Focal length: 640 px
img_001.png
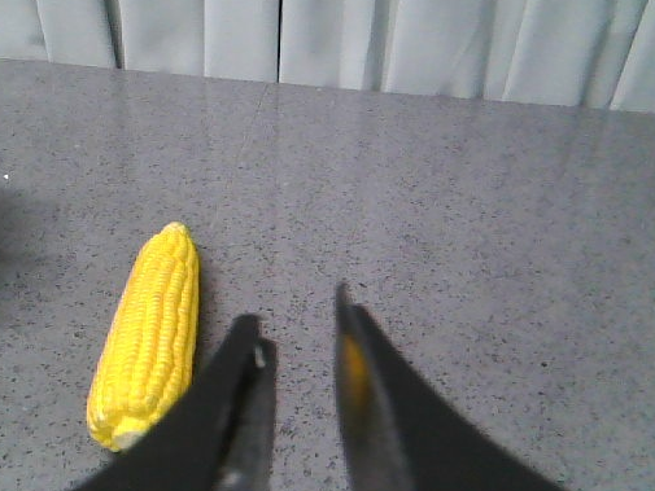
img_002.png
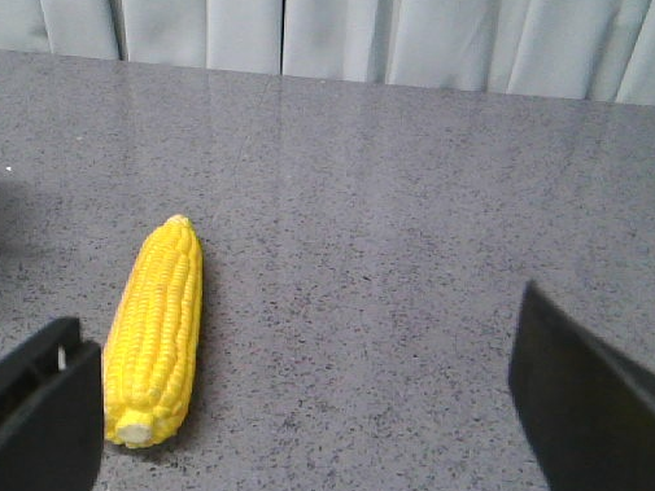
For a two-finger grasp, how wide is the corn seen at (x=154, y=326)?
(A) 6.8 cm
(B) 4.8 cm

B

